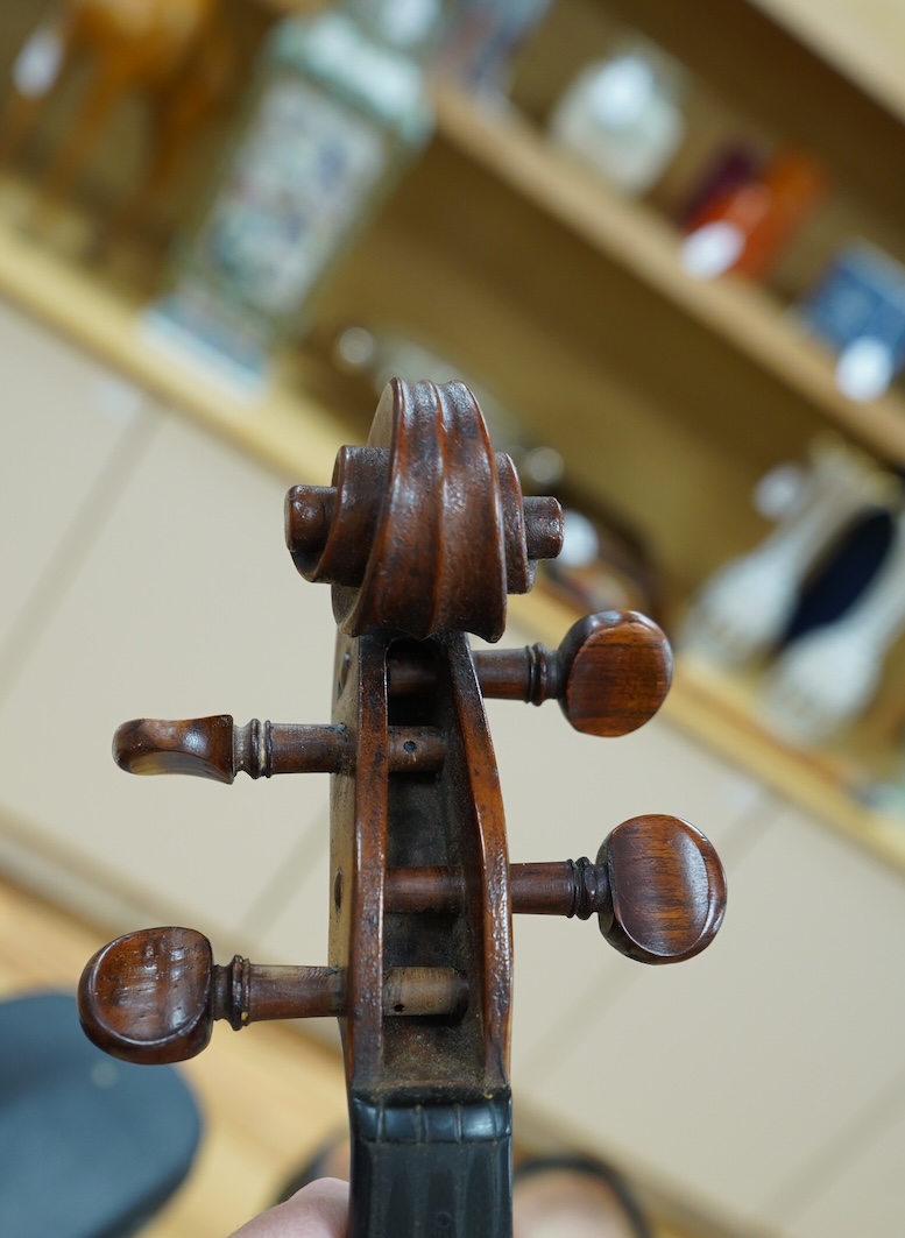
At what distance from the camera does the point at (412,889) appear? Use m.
Roughly 0.254 metres.

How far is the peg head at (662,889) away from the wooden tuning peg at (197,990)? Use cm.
Roughly 7.1 centimetres.

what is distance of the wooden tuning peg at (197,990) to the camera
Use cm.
Roughly 24.5 centimetres.

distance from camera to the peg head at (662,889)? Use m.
Roughly 0.257 metres.

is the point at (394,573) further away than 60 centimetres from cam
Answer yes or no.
No.

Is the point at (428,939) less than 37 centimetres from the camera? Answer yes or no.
Yes.

